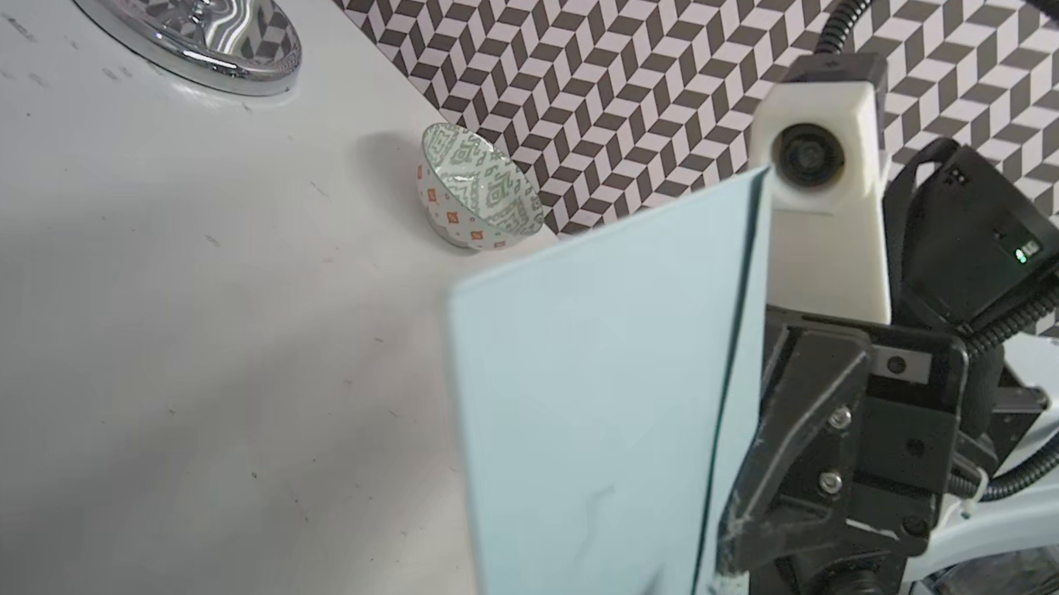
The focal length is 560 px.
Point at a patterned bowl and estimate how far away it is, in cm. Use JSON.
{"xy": [508, 215], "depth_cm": 50.0}
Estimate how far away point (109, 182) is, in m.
0.313
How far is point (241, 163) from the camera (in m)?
0.384
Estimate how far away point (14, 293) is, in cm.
25.3
